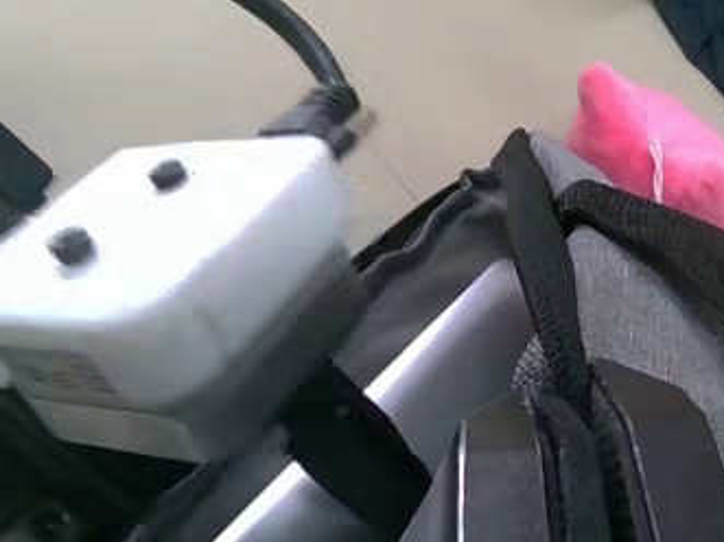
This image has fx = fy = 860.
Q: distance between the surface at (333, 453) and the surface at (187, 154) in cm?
7.6 centimeters
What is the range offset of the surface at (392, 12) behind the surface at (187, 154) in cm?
25.4 centimeters
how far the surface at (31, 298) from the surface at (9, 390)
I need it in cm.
1.8 centimeters
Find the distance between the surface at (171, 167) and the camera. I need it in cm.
12.0 centimeters
